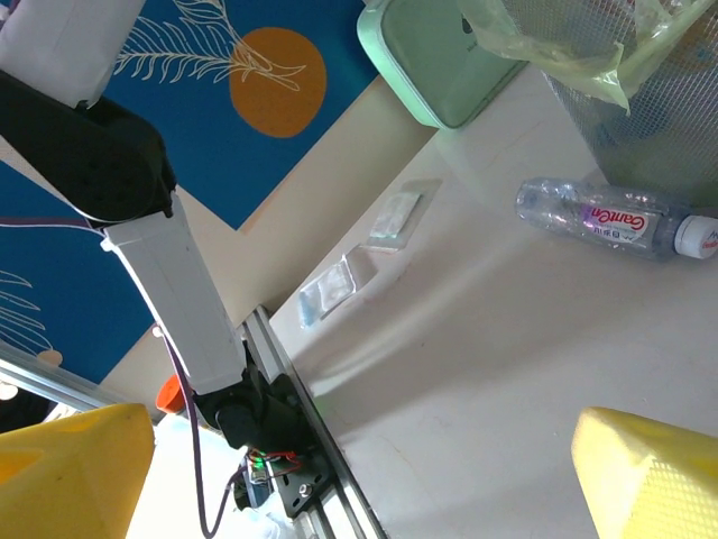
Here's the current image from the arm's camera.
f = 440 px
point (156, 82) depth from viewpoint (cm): 62
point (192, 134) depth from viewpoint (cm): 67
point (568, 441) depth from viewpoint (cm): 34
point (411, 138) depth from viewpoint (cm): 82
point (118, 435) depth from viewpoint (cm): 8
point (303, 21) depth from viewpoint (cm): 68
